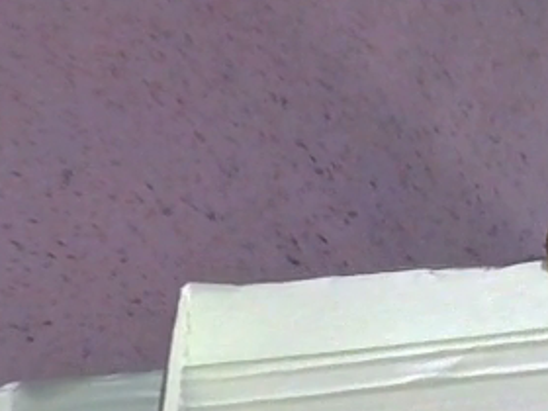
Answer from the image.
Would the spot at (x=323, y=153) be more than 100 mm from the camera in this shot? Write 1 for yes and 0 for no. 1
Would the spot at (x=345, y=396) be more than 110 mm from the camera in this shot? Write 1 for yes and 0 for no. 1
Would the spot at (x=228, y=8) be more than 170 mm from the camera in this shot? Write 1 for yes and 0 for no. 1
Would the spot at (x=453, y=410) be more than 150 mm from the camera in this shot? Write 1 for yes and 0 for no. 1
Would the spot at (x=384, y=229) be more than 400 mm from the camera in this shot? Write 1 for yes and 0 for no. 0
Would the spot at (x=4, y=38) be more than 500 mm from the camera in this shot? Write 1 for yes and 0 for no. 0
